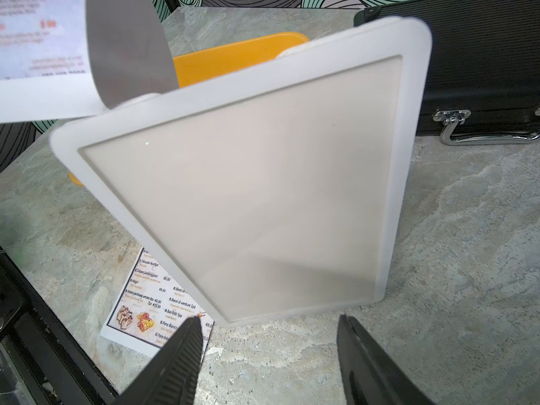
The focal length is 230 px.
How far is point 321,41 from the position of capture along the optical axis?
84mm

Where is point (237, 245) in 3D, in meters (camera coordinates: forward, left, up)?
(0.152, 0.022, -0.027)

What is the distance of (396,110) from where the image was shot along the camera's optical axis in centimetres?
10.3

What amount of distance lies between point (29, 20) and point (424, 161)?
13.89 inches

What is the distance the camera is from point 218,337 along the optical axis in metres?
0.241

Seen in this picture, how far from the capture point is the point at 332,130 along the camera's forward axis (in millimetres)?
107

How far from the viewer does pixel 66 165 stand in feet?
0.337

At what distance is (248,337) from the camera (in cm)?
23.6

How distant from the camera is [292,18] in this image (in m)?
0.519

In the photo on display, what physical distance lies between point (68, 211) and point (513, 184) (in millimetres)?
619

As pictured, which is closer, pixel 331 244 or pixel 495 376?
pixel 331 244

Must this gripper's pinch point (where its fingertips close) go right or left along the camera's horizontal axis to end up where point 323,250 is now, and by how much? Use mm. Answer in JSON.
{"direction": "right", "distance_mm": 41}

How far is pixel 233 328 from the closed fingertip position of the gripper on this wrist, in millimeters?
169

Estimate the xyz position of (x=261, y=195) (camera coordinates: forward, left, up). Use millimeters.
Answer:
(127, 5, 4)

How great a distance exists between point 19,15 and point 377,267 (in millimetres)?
237

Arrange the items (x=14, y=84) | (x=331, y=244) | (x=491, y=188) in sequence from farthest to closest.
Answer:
(x=491, y=188) → (x=331, y=244) → (x=14, y=84)

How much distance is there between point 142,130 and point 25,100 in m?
0.045

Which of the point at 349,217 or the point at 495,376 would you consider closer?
the point at 349,217

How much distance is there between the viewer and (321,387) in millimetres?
208

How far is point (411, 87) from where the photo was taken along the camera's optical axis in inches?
3.84

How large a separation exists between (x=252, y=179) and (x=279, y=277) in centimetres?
9.3

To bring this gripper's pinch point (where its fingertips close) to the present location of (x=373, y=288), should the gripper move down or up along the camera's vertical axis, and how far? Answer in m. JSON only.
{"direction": "down", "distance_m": 0.021}

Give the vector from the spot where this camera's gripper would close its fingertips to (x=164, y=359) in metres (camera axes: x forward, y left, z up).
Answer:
(-0.027, 0.030, 0.005)

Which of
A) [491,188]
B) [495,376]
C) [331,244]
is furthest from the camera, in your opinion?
[491,188]

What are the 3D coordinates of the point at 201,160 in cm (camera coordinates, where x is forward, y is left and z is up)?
(11.0, 3.4, 1.9)

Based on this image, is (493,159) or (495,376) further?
(493,159)

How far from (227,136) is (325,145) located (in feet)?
0.154
